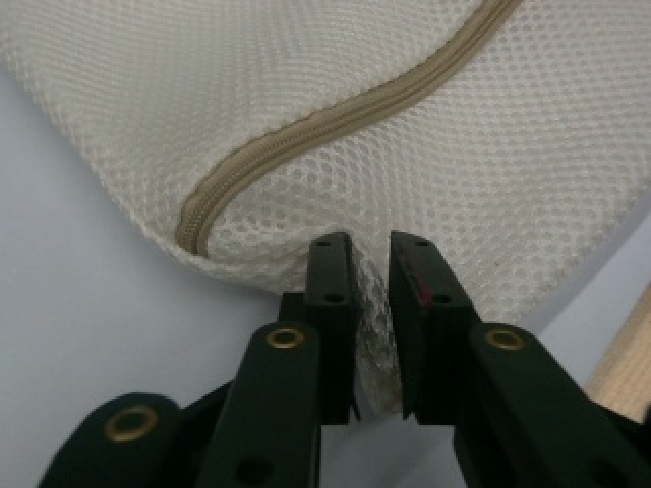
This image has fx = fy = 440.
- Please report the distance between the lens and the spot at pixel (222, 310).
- Its depth is about 13.0cm.
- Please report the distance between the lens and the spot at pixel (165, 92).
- Its depth is about 14.0cm.
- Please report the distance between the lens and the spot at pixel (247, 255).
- Its depth is about 10.8cm.
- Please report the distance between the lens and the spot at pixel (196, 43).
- Its depth is about 16.1cm.
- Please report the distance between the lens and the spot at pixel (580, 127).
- Its depth is about 13.8cm.
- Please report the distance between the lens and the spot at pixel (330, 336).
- Its depth is about 7.5cm.
